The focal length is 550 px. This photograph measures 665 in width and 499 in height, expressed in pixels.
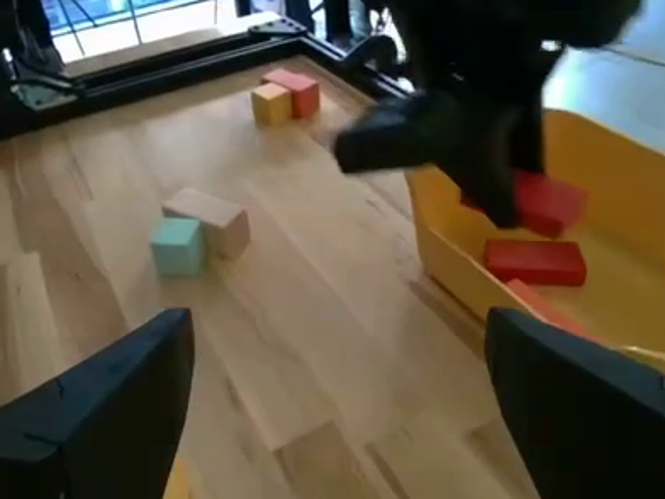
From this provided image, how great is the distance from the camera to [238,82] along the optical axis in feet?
2.115

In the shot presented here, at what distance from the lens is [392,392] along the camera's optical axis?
319 mm

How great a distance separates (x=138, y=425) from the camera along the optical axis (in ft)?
0.255

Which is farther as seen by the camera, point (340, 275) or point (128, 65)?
point (128, 65)

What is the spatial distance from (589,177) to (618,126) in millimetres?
2049

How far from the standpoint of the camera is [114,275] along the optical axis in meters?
0.399

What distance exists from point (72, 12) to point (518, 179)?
346.1 cm

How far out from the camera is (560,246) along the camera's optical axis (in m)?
0.380

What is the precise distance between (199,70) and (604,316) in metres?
0.507

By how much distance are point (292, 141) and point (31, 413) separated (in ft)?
1.604

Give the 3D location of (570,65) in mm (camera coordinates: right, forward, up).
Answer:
(1101, 2610, 856)

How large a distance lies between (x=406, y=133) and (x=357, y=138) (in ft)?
0.078

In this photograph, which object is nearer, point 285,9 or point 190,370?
point 190,370

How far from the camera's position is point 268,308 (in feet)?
1.215

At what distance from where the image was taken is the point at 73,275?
400 millimetres

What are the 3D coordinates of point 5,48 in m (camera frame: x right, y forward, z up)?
(-0.336, 0.535, 0.206)

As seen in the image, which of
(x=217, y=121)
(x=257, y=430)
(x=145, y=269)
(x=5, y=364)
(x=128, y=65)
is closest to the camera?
(x=257, y=430)

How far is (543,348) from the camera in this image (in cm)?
8.8

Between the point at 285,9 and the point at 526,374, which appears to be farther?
the point at 285,9

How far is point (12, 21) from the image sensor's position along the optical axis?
0.507 metres

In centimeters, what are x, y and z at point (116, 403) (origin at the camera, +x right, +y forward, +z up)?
(-2.8, 7.1, -2.0)

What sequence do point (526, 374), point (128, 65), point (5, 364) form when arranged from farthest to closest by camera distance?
point (128, 65), point (5, 364), point (526, 374)

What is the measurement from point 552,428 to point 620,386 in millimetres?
16
